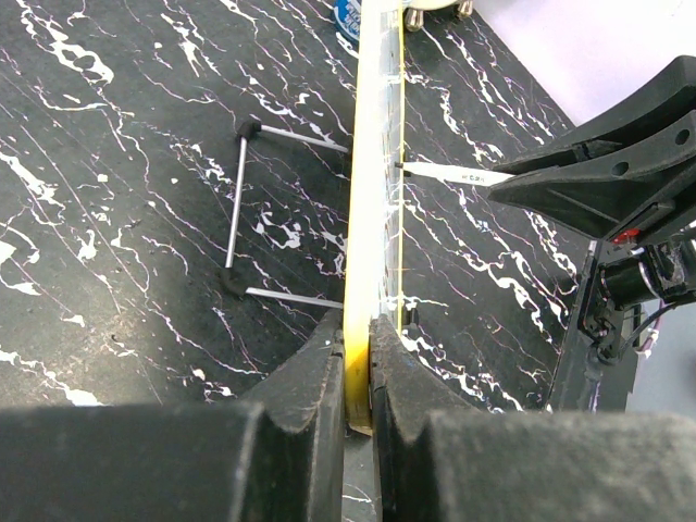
What is the distance between the camera and point (x=212, y=369)?
Answer:
12.9 in.
As seen in the photo, which lies farther from the camera: point (x=190, y=371) or point (x=425, y=278)?
Answer:
Point (x=425, y=278).
Next, the distance between point (x=363, y=250) and point (x=212, y=369).
Answer:
9.4 in.
Tell which is farther away: point (x=681, y=72) or point (x=363, y=250).
Answer:
Point (x=681, y=72).
Between point (x=190, y=371) and point (x=41, y=223), what's the distance?
Answer:
5.3 in.
Need depth of point (x=41, y=223) from the camera.
Answer:
12.0 in.
